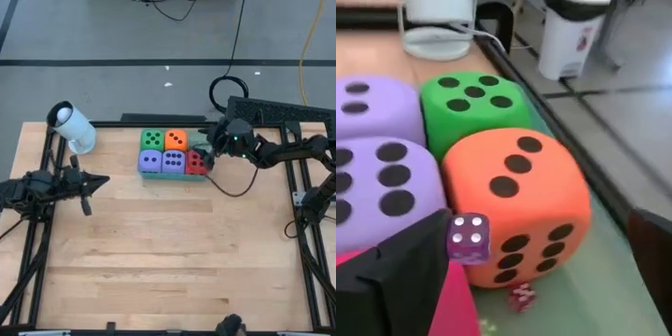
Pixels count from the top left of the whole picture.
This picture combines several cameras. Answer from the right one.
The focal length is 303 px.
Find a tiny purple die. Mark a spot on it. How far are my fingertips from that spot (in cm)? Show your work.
Where the fingertips would meet: at (540, 222), depth: about 10.9 cm
Tiny purple die: at (468, 237), depth: about 9.9 cm
Forward = object depth - fingertip depth = 9.9 - 10.9 = -1.0 cm
Right of the fingertips: about -2.5 cm
Down from the fingertips: about 0.3 cm
Straight-line distance = sqrt(forward^2 + right^2 + down^2) = sqrt((-1.0)^2 + (-2.5)^2 + 0.3^2) = 2.7 cm
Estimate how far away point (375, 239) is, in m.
0.132
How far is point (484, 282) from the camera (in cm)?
18.6
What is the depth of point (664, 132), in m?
1.916
